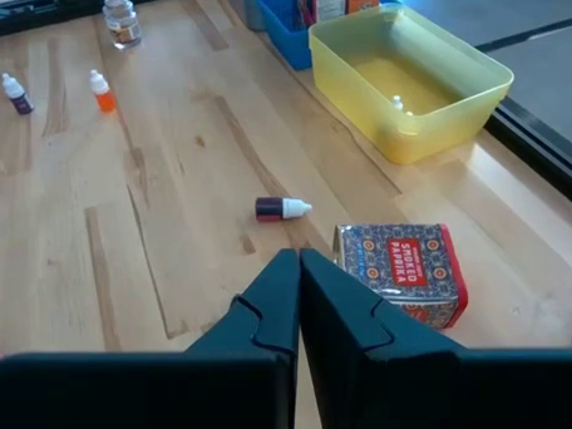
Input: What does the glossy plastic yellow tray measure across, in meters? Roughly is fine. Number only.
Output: 0.21
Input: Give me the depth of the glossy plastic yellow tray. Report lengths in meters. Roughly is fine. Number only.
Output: 0.48
